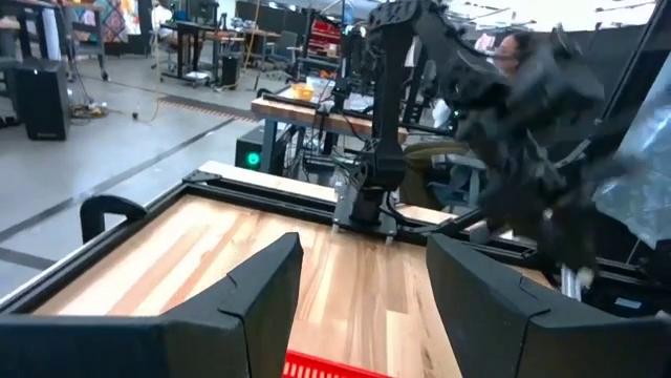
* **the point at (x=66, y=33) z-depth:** 361.1 centimeters
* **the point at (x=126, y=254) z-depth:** 49.7 centimeters
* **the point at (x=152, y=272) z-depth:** 47.4 centimeters
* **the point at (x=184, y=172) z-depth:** 276.2 centimeters
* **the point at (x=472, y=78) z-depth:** 40.1 centimeters
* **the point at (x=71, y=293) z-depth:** 41.4 centimeters
